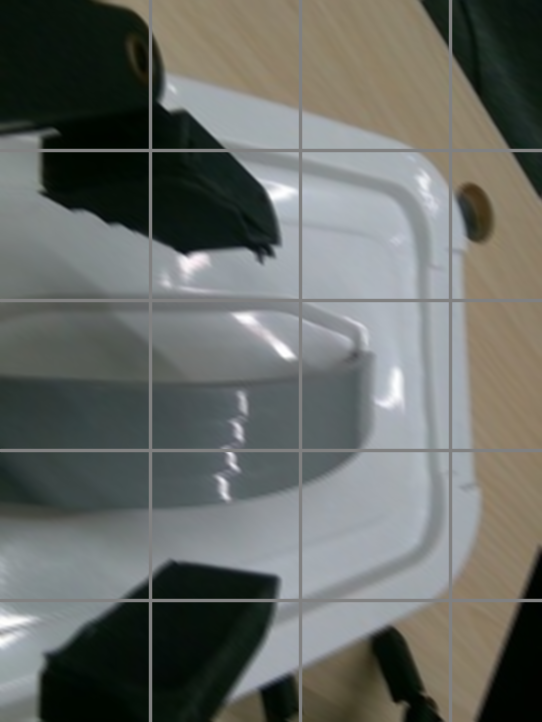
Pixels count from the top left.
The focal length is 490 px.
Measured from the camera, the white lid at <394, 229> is 18.6 cm away.
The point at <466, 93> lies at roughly 41.0 cm from the camera.
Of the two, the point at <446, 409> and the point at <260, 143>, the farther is the point at <446, 409>.
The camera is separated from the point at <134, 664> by 7.0 cm.
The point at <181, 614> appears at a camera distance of 8.1 cm.
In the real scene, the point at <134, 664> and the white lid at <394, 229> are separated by 16.3 cm, point to point.
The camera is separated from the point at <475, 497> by 19.3 cm.
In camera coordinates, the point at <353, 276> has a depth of 18.0 cm.
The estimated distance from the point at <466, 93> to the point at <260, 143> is 34.5 cm.
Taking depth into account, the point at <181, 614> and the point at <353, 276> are 13.1 cm apart.
